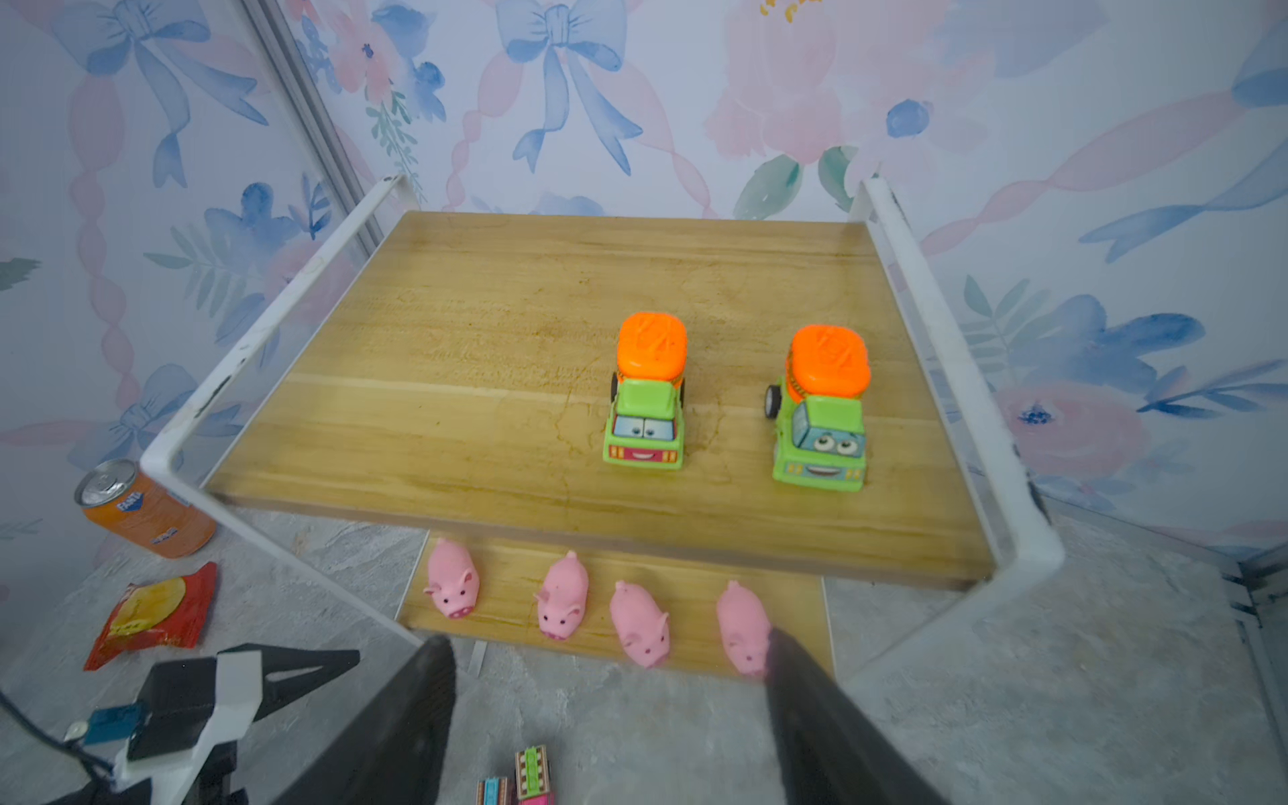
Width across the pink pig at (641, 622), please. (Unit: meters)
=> 0.033 m
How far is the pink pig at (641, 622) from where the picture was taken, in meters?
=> 0.278 m
